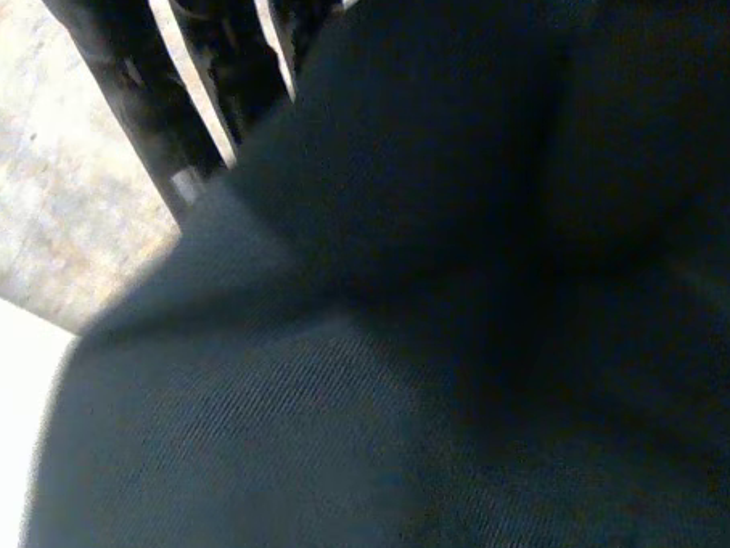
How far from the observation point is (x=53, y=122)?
47.4 centimetres

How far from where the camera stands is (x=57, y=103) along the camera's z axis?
0.472 m

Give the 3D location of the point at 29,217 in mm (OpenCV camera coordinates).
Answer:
(-249, -42, 482)

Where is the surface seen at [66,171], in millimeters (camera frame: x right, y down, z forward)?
(-222, -77, 481)

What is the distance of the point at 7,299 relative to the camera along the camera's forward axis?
0.488 m

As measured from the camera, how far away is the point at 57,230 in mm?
487

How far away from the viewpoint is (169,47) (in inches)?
18.64

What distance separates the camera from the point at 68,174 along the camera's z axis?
1.579 feet

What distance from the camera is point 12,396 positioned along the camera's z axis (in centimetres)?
45.4

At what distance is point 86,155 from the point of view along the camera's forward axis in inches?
18.93

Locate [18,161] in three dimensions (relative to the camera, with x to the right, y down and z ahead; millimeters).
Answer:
(-254, -83, 475)

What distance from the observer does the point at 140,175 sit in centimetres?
48.9
